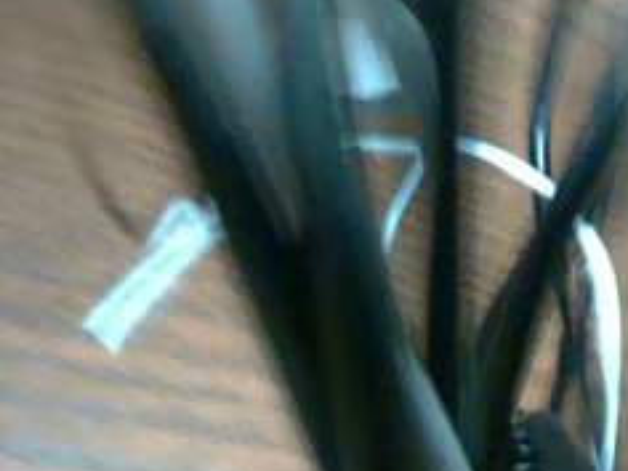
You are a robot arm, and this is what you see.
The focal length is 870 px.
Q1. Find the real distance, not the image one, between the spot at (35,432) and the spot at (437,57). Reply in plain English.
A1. The actual distance between the spot at (35,432) and the spot at (437,57) is close to 0.170 meters.

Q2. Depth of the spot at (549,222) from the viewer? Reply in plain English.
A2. The camera depth at the spot at (549,222) is 0.318 meters.

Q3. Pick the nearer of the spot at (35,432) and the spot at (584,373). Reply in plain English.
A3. Of the spot at (35,432) and the spot at (584,373), nearest the camera position is the spot at (35,432).

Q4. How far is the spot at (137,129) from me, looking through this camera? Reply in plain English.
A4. The spot at (137,129) appears at a camera distance of 0.268 meters.

